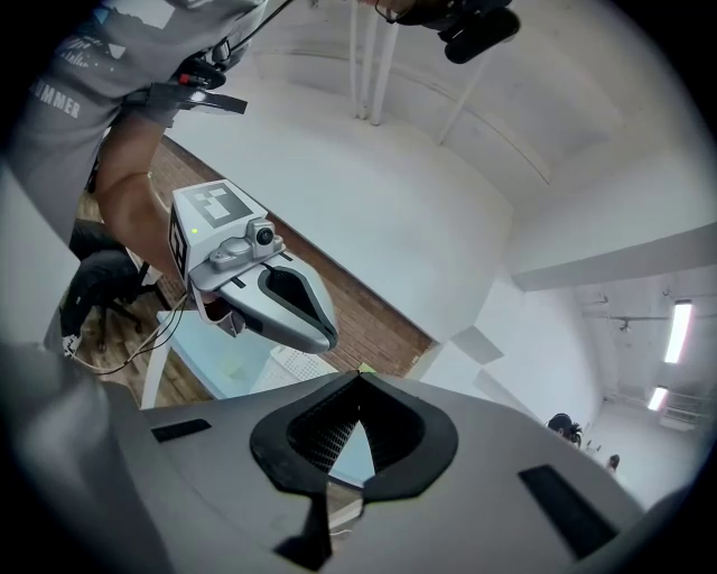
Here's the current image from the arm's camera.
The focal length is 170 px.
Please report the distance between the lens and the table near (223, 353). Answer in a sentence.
The camera is separated from the table near (223, 353) by 548 millimeters.
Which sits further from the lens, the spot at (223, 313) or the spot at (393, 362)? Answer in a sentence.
Measured from the camera, the farther of the spot at (393, 362) and the spot at (223, 313) is the spot at (393, 362).
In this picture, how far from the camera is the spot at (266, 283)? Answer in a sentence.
The distance from the camera to the spot at (266, 283) is 143 millimeters.
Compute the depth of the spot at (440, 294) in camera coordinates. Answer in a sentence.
Seen from the camera, the spot at (440, 294) lies at a depth of 1184 millimeters.
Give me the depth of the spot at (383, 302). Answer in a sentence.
The spot at (383, 302) sits 1290 millimeters from the camera.
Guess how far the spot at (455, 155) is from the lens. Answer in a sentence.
The spot at (455, 155) has a depth from the camera of 1329 millimeters.
